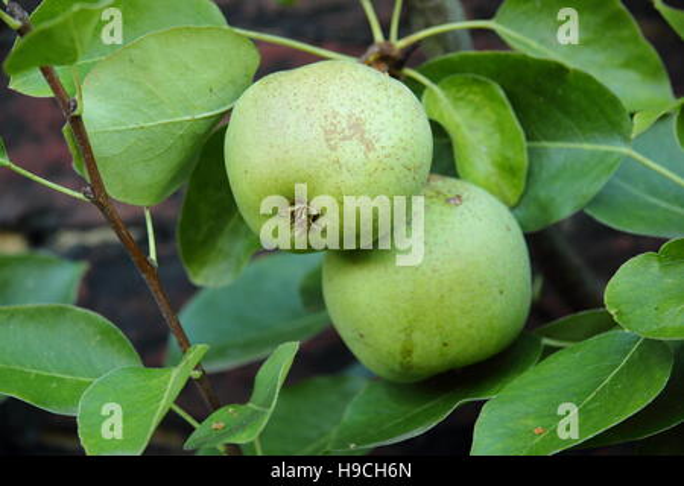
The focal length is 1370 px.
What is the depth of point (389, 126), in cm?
38.3
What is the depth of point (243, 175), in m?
0.39
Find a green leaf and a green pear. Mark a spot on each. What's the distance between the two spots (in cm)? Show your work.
Green leaf: at (427, 398), depth ≈ 43.5 cm
Green pear: at (435, 289), depth ≈ 40.2 cm
Difference in the image plane ≈ 3.6 cm
Depth difference = 43.5 - 40.2 = 3.3 cm
Straight-line distance = √(difference in the image plane² + depth difference²) = √(3.6² + 3.3²) = 4.9 cm
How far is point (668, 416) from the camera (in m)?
0.40
